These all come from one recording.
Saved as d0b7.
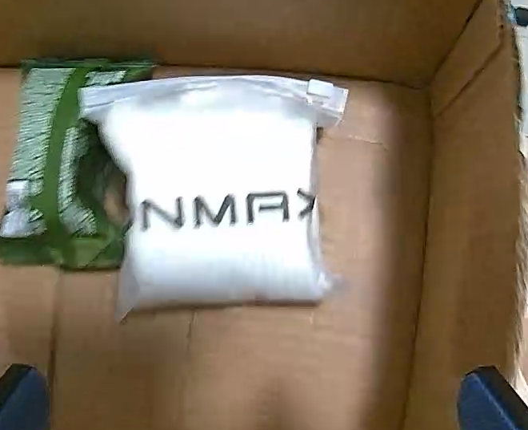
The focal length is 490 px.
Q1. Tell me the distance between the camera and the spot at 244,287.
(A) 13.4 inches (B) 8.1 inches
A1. B

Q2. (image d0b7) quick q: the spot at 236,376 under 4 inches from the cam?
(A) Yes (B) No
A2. B

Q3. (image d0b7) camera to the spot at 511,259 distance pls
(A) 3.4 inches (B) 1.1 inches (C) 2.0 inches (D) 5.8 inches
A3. D

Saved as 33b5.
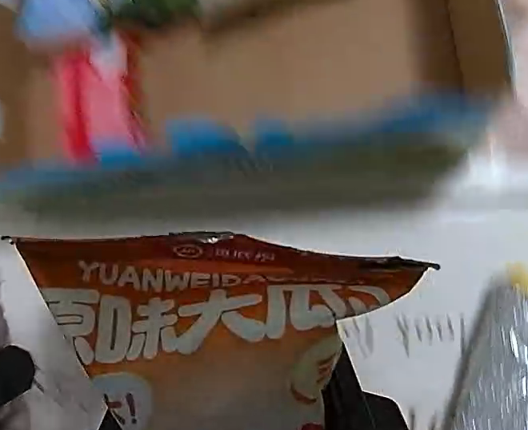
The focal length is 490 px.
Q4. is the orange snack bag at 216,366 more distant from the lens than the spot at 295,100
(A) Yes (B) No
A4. B

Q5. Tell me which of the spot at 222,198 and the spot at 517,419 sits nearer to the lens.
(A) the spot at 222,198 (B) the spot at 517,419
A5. B

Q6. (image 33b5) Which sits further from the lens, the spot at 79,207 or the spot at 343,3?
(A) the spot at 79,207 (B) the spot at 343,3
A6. A

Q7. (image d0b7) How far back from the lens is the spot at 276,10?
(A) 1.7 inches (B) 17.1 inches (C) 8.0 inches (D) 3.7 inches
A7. C

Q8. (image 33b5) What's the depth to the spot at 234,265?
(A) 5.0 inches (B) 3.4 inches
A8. B

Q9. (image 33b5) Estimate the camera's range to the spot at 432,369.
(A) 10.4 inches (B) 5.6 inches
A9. A

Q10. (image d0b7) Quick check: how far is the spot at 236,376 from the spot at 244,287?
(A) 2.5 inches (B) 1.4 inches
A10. A

